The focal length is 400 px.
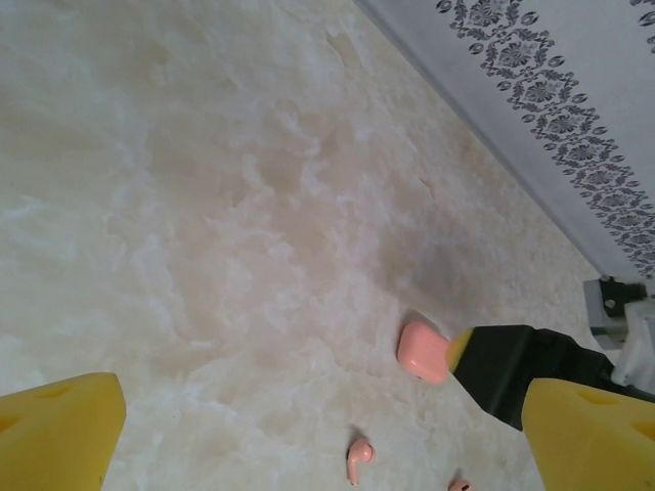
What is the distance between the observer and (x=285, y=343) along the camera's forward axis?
0.929 ft

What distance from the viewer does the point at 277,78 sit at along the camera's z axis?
12.18 inches

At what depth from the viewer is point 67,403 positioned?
0.07 m

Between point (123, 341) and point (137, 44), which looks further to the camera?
point (137, 44)

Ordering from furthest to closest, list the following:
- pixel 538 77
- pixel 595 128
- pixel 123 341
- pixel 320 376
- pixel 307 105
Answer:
1. pixel 595 128
2. pixel 538 77
3. pixel 307 105
4. pixel 320 376
5. pixel 123 341

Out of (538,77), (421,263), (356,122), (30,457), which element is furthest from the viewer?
(538,77)

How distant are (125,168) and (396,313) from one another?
24.3 centimetres

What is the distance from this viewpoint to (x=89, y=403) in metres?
0.08

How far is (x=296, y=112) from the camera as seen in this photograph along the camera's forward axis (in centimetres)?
31.6

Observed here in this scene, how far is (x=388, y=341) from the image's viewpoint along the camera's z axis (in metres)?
0.35

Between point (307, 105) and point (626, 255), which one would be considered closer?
point (307, 105)

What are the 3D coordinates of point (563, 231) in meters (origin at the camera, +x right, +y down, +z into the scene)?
(0.402, -0.029, 0.662)

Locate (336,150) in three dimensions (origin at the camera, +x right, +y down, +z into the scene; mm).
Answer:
(13, -82, 337)

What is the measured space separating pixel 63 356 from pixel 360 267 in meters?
0.22

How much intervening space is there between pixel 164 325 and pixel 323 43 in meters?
0.27

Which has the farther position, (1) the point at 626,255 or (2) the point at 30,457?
(1) the point at 626,255

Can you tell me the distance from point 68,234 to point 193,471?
15.1 centimetres

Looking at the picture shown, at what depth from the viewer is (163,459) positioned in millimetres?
225

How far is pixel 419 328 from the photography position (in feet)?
1.15

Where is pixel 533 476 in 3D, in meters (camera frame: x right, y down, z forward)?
(0.251, 0.268, 0.469)

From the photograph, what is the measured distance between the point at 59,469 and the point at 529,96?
20.84 inches

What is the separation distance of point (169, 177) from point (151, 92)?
2.12 inches

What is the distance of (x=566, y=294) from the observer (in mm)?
591
